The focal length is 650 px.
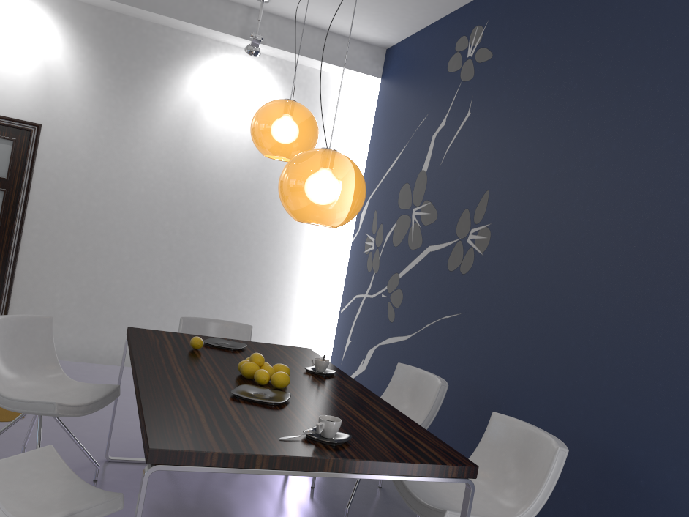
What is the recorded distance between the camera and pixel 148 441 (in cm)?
194

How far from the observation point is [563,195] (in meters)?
3.57

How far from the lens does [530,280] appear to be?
147 inches

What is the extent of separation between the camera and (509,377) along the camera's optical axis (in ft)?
12.4

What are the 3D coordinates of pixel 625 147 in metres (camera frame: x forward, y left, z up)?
(3.19, -1.39, 0.55)

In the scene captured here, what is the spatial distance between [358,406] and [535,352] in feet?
4.11

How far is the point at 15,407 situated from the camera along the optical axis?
121 inches

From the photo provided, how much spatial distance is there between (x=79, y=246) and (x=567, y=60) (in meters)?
4.43

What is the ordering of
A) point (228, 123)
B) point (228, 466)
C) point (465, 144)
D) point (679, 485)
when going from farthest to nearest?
point (228, 123) → point (465, 144) → point (679, 485) → point (228, 466)

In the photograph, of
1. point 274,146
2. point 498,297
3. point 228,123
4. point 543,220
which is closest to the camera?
point 274,146

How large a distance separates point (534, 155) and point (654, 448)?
1832mm

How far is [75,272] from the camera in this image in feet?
19.5

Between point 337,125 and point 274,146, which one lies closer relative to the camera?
point 274,146

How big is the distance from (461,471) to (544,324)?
152 centimetres

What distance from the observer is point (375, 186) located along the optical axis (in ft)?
20.2

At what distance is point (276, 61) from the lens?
6.42 m

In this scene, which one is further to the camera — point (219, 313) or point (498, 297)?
point (219, 313)

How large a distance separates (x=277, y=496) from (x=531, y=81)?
2927mm

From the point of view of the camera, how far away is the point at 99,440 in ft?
13.5

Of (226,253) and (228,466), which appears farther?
(226,253)

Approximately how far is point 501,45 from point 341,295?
127 inches

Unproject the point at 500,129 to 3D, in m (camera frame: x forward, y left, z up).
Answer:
(4.28, -1.04, 0.86)

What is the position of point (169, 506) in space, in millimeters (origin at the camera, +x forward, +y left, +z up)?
(3341, 894, -1264)
